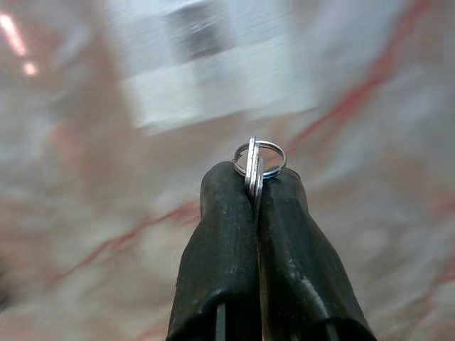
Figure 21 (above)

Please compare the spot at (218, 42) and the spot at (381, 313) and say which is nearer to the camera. the spot at (218, 42)
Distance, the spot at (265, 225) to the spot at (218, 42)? about 11.9 cm
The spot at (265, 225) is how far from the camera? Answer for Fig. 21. about 6.9 cm
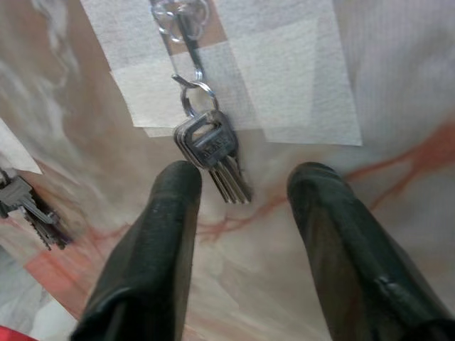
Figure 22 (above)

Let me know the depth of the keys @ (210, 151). about 11.4 cm
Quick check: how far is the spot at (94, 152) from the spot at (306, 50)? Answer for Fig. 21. about 14.0 cm
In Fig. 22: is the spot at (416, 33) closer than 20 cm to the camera yes
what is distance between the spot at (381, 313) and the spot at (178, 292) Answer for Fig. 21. about 27.5 cm
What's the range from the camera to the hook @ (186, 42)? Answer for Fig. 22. about 10.4 cm
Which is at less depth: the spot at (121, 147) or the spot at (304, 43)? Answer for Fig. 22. the spot at (304, 43)
